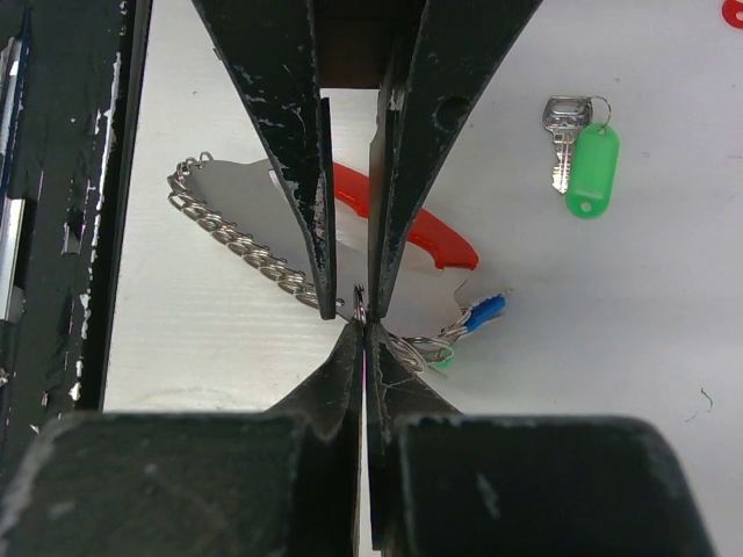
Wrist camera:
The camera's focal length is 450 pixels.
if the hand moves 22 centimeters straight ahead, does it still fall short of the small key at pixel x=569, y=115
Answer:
Nope
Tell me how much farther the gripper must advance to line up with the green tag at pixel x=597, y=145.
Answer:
11.5 centimeters
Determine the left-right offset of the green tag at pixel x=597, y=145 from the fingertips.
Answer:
Right by 11.6 centimeters
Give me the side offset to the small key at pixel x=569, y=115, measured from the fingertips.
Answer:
Right by 10.6 centimeters
